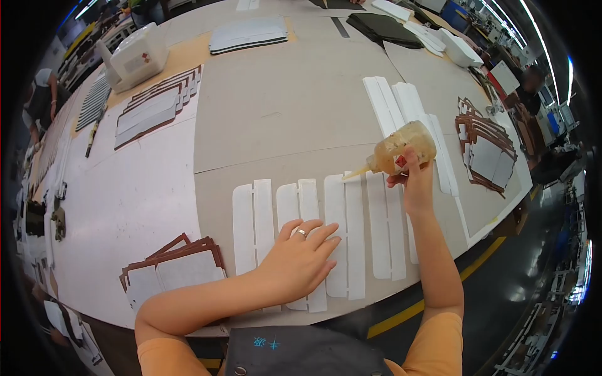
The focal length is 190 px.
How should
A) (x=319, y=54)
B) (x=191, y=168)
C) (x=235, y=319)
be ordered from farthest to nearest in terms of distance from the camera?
(x=319, y=54) > (x=191, y=168) > (x=235, y=319)

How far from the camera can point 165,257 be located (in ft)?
0.857

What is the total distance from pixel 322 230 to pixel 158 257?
29.9 cm

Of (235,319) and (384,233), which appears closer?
(235,319)

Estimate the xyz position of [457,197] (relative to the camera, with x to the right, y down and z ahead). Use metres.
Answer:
(0.377, 0.007, 0.368)

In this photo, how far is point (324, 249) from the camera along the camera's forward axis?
23.7 cm

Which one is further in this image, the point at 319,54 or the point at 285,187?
the point at 319,54

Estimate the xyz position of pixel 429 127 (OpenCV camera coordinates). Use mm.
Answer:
(313, -170, 391)

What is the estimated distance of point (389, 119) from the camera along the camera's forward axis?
38.5cm

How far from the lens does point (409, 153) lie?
23.8cm

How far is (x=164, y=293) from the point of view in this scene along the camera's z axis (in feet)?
0.586

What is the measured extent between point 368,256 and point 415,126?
0.229 meters

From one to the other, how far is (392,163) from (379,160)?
22 millimetres

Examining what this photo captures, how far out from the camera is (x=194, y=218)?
0.302m

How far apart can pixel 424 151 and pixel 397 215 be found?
14.3 centimetres

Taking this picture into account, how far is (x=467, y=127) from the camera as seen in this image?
0.393 meters

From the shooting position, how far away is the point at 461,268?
114.4 cm

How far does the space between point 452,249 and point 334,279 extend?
0.949 feet

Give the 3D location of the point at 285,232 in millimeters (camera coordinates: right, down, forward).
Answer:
(-26, 48, 249)

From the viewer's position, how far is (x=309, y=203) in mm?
327

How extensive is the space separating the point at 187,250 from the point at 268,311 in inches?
6.80

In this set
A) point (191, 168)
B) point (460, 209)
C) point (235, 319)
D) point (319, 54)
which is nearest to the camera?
point (235, 319)

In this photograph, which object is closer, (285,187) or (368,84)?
(285,187)
